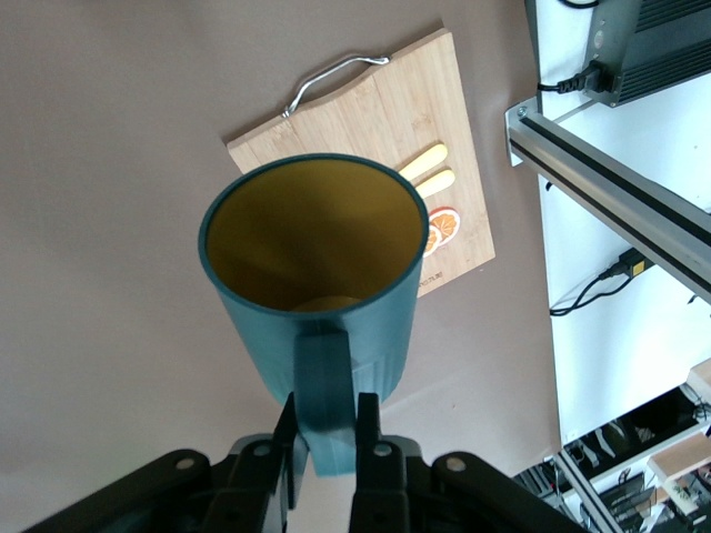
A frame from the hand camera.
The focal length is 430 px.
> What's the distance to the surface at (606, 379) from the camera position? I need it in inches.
45.1 inches.
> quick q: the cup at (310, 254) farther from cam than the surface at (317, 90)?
Nope.
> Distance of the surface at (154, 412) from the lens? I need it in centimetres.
63.3 centimetres.
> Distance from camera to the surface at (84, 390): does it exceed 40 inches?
Nope.
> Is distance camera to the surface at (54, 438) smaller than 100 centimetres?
Yep.
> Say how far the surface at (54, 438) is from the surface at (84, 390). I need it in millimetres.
108 millimetres.
